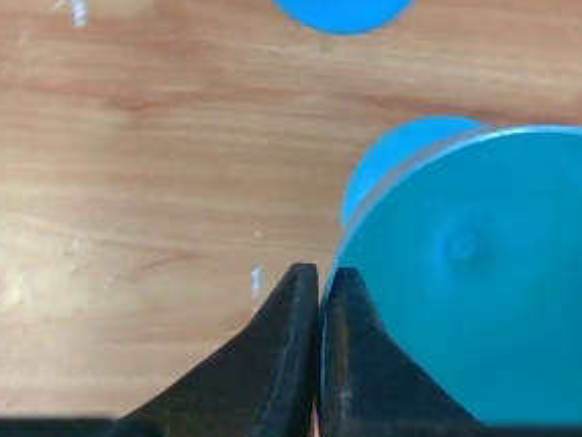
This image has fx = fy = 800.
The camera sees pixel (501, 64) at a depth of 33.6 centimetres.
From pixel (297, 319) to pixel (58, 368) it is 24.8 centimetres.
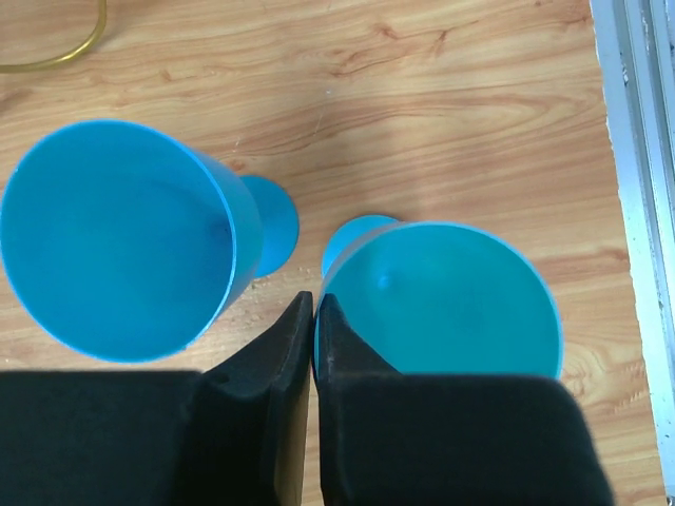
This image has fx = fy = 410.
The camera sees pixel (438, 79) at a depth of 28.6 centimetres.
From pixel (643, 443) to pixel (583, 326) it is 9.8 centimetres.
